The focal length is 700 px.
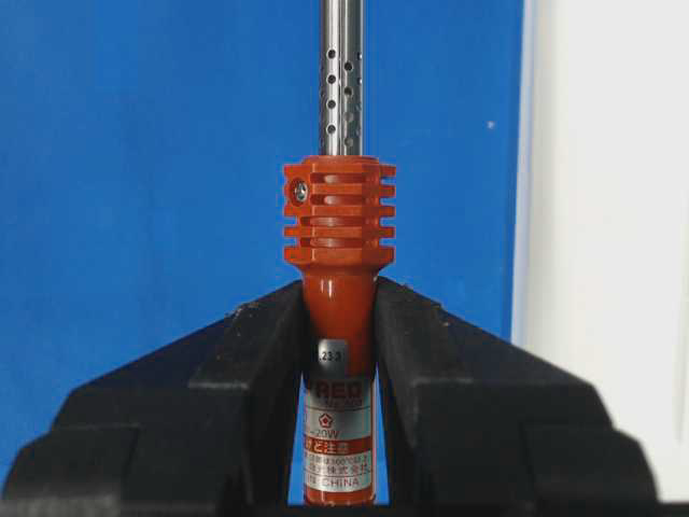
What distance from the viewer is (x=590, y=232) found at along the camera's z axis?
33.2cm

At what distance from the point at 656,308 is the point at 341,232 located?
248 mm

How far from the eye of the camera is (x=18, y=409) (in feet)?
1.02

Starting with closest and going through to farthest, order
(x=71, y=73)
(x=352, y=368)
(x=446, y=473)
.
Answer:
(x=446, y=473) → (x=352, y=368) → (x=71, y=73)

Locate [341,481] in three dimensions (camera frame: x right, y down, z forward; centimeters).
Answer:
(0.0, 4.5, 14.7)

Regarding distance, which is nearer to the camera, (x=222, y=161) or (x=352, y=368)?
(x=352, y=368)

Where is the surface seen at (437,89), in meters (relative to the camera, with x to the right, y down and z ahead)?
(0.045, -0.082, 0.320)

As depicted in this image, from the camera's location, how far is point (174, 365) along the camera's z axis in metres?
0.09

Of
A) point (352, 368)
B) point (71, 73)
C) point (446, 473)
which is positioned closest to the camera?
point (446, 473)

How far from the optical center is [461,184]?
32.4 cm

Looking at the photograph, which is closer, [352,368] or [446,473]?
[446,473]

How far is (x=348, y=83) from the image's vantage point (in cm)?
15.0

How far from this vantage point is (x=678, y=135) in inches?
13.03

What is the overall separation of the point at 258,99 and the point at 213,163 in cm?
3.5

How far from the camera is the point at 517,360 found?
0.10 metres

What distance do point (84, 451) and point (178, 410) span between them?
0.035 ft

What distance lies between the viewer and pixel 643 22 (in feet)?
1.07

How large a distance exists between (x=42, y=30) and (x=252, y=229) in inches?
4.86

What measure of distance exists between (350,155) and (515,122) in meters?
0.20

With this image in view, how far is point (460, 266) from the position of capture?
12.83 inches

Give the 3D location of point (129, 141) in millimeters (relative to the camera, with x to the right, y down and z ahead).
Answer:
(-92, -56, 307)

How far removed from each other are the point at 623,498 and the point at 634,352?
0.29 meters

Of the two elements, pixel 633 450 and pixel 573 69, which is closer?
pixel 633 450
